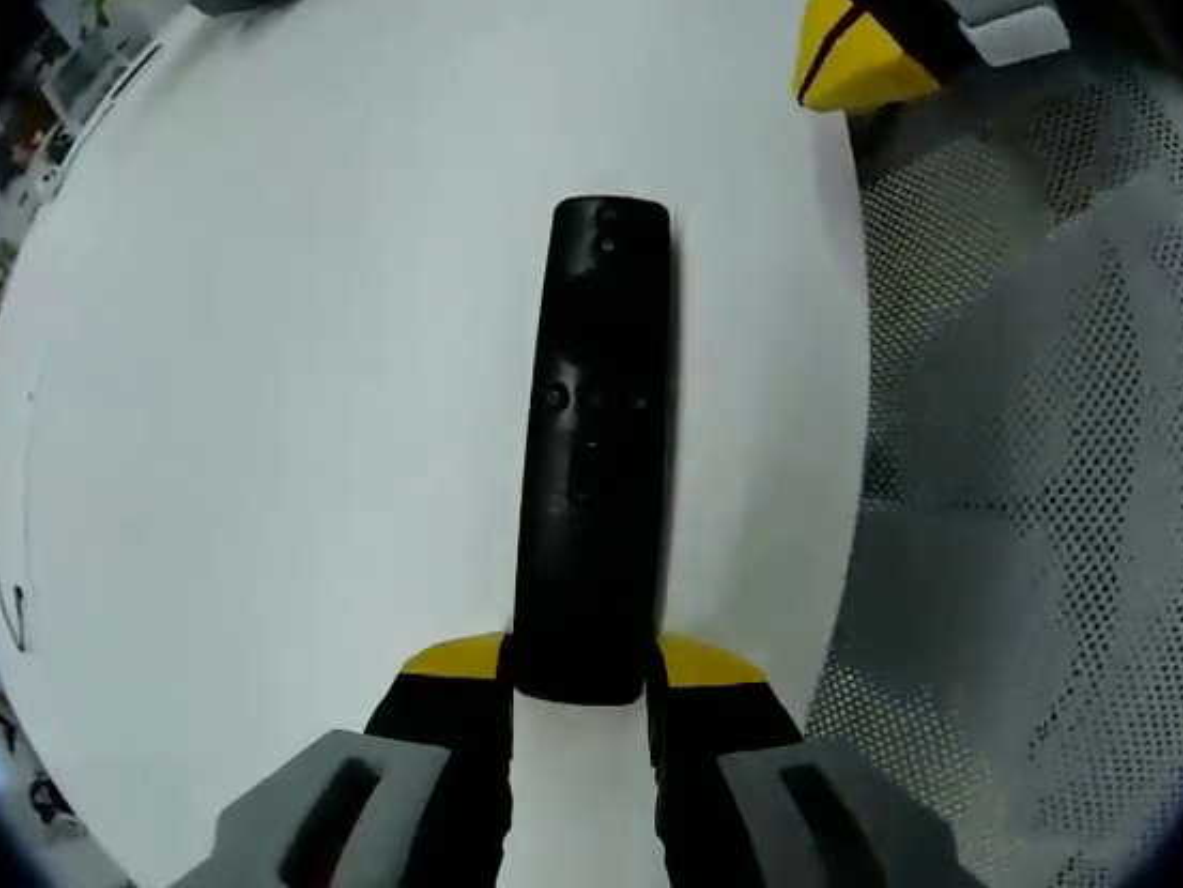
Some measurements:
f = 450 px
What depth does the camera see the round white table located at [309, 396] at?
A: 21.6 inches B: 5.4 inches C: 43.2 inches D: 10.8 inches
B
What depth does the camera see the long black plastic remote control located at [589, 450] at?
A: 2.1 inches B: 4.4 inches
B
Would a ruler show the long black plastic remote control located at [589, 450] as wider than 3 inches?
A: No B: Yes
A
